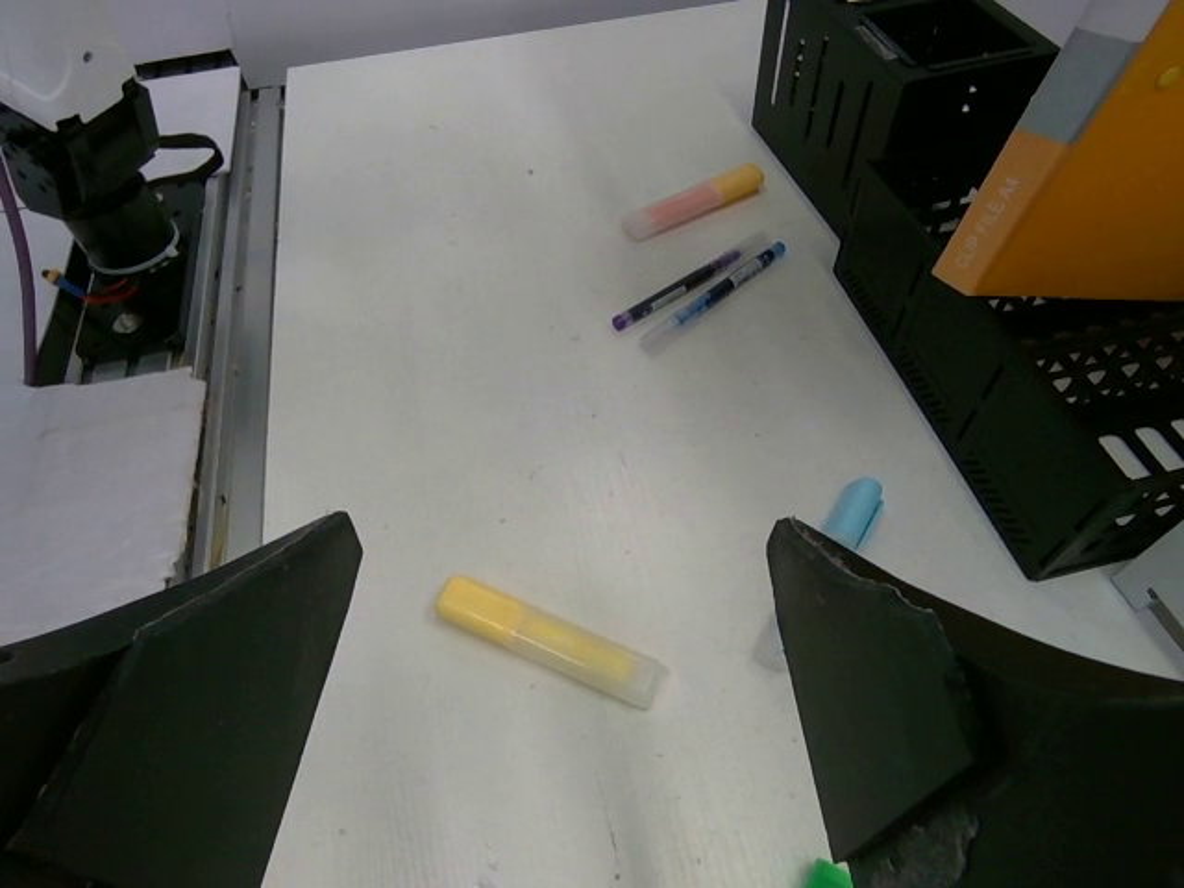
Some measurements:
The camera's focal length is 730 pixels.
### If the photo were a map with north at the top, would the pink highlighter near column 692, row 204 be south of the yellow highlighter near column 552, row 642?
No.

### A robot reported the yellow highlighter near column 552, row 642 as the more distant object compared with the pink highlighter near column 692, row 204. Was that report accurate?
No.

